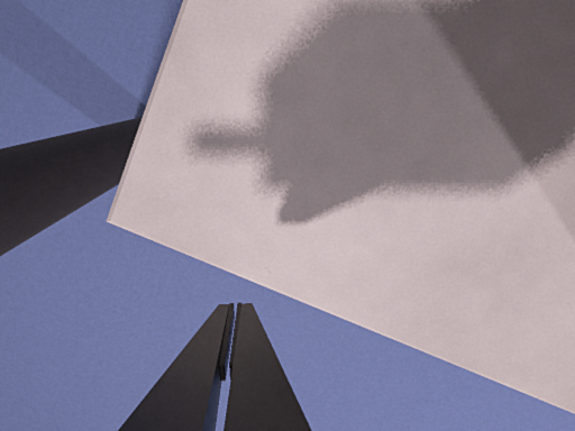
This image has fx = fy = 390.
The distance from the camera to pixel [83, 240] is 88.5 cm.
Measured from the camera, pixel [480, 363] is 18.0 cm away.
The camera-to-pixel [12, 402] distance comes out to 102.4 cm.
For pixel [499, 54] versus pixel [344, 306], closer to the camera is pixel [499, 54].
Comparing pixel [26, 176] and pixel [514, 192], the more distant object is pixel [26, 176].
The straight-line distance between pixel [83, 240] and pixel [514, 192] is 91.6 cm.
